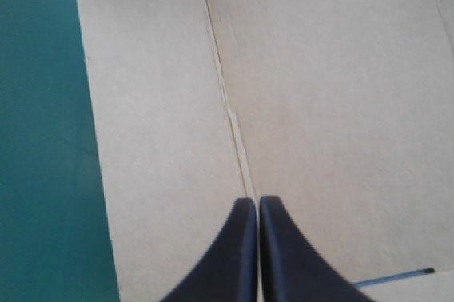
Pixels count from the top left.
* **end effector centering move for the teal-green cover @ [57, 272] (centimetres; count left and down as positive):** [+16, +15]
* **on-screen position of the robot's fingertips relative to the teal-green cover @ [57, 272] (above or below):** above
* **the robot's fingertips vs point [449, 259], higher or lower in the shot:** higher
